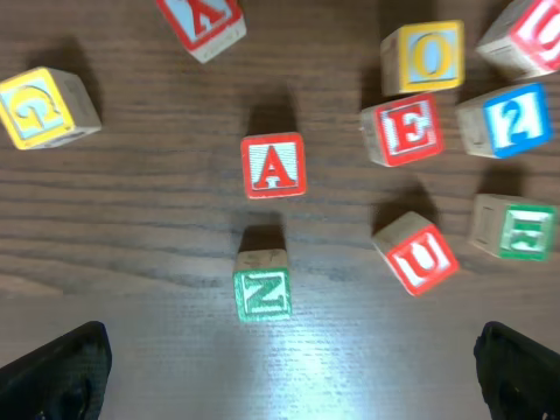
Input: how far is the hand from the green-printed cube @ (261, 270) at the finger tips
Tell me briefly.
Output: About 10.2 cm straight-line.
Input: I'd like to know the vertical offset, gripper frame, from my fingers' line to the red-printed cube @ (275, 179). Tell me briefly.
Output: Target offset 0.4 cm up.
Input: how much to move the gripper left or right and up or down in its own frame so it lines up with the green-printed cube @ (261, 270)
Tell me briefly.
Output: Go 1.4 cm left and 4.2 cm down.
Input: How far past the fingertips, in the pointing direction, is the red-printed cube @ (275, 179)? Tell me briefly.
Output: 10.3 cm more.
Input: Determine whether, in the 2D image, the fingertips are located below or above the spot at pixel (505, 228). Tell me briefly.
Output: In the 2D image, the fingertips are below the spot at pixel (505, 228).
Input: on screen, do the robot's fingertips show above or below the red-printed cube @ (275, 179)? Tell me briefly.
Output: In the image, the robot's fingertips are below the red-printed cube @ (275, 179).
